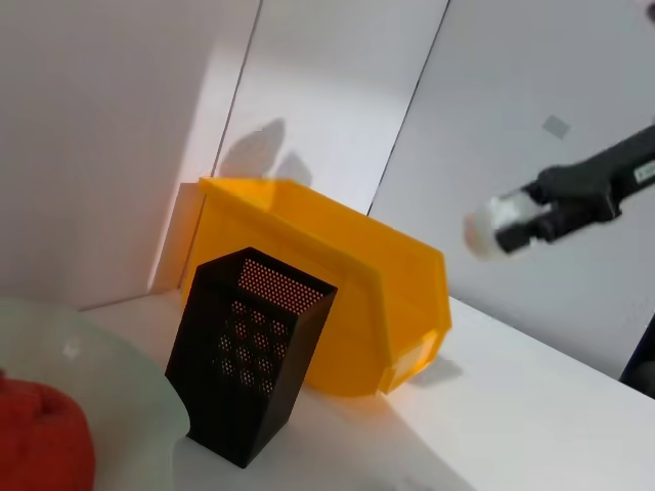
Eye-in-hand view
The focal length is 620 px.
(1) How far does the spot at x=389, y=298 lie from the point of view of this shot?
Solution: ~23.3 in.
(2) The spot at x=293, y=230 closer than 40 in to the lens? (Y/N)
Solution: Y.
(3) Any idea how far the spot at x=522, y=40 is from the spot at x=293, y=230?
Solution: ~19.5 in.
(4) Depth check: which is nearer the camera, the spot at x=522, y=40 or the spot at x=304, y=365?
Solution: The spot at x=304, y=365.
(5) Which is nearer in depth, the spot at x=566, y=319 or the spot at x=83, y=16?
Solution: The spot at x=83, y=16.
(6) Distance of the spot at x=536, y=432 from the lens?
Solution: ~22.8 in.
